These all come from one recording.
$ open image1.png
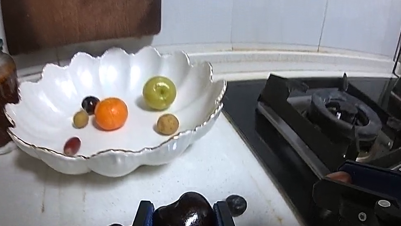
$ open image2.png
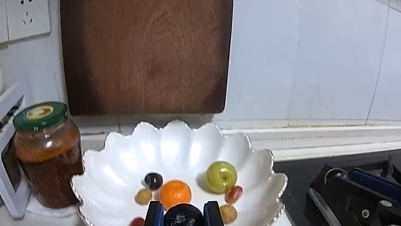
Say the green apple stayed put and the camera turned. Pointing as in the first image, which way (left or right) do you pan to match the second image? left
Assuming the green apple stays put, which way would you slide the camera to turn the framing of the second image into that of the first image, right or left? right
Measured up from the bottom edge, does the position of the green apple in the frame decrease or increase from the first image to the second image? decrease
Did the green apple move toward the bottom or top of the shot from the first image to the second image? bottom
